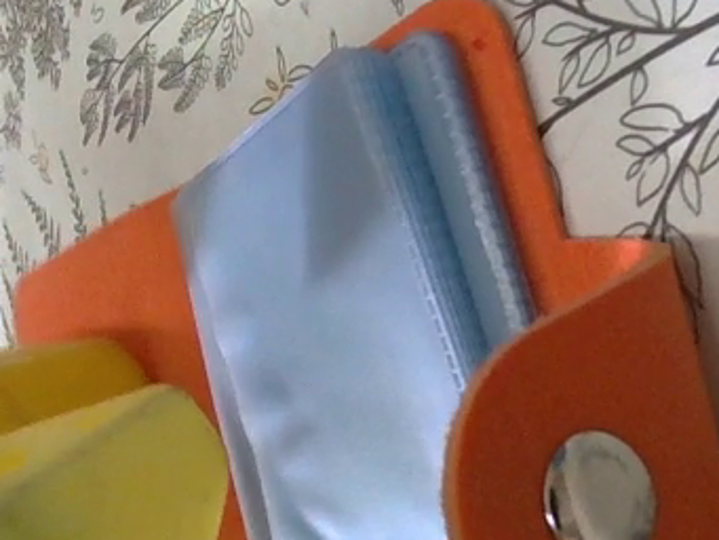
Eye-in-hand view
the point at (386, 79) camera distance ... 9.5 cm.
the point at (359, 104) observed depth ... 9.5 cm.
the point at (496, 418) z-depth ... 5.9 cm.
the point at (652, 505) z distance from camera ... 6.1 cm.
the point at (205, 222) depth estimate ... 12.4 cm.
